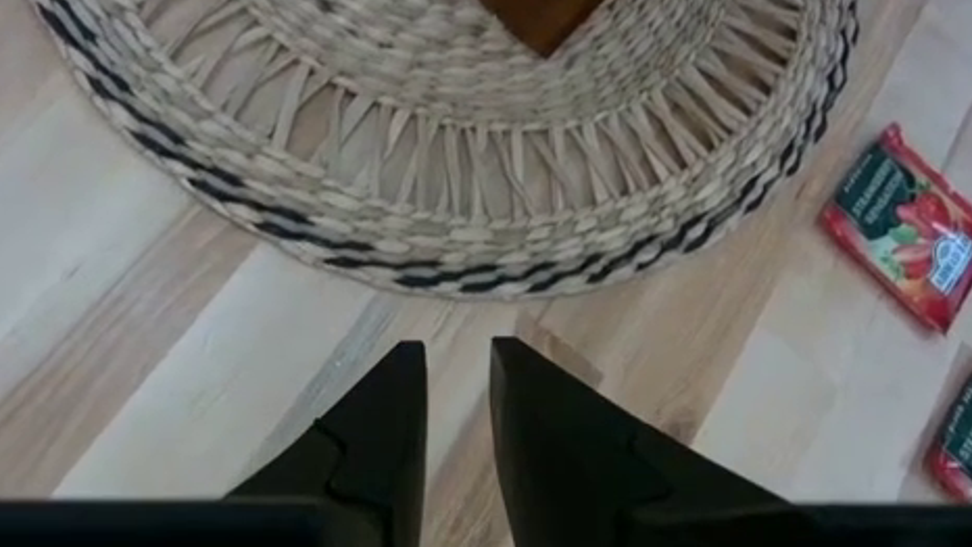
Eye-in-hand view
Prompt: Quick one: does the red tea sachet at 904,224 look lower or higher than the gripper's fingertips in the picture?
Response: higher

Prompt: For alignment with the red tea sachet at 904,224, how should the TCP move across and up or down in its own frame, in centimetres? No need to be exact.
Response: right 21; down 3

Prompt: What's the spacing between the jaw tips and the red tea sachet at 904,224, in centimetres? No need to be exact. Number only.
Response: 28

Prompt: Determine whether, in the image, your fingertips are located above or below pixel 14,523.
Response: above

